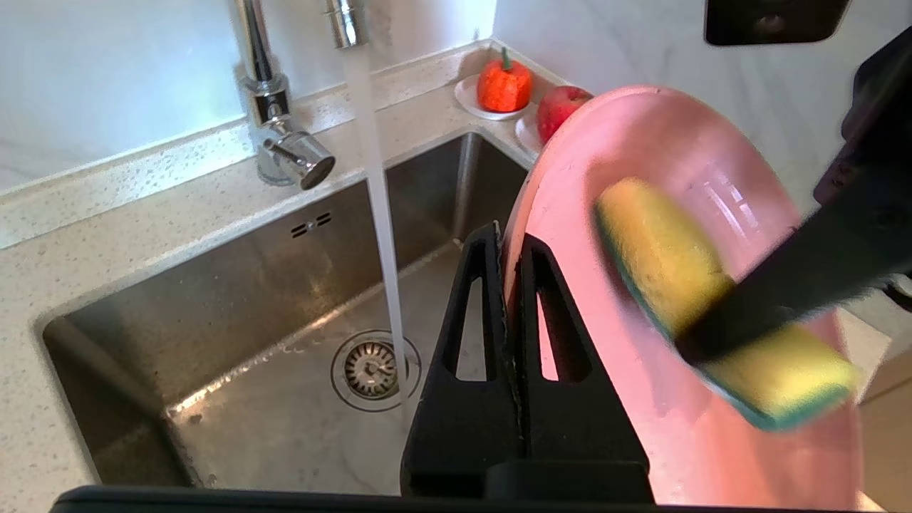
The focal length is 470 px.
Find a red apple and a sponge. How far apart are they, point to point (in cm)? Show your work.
Red apple: at (565, 98), depth: about 55.6 cm
Sponge: at (675, 275), depth: about 15.4 cm
Difference across the image: about 21.2 cm
Depth difference = 55.6 - 15.4 = 40.2 cm
Distance = sqrt(difference across the image^2 + depth difference^2) = sqrt(21.2^2 + 40.2^2) = 45.4 cm
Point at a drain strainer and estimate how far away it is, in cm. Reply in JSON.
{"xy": [362, 372], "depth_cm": 65.0}
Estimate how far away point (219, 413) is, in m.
0.593
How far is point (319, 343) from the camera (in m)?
0.668
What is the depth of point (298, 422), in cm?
60.0
